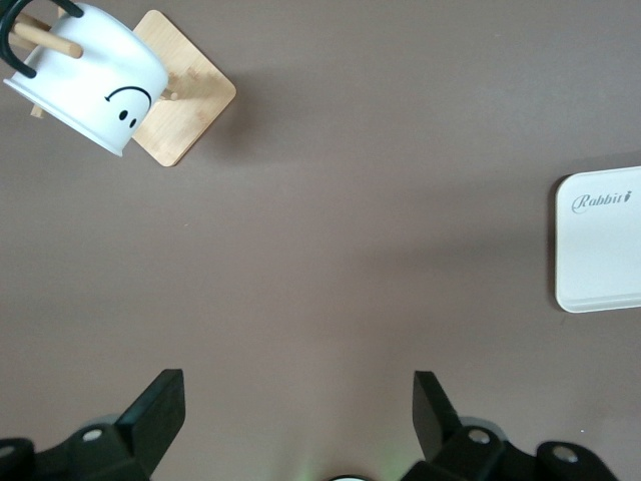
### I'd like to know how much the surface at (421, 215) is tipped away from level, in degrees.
Around 0 degrees

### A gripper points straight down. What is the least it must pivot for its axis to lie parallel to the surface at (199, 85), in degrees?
Around 88 degrees

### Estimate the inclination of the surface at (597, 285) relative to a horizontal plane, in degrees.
Around 1 degree

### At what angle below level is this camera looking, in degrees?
Around 79 degrees

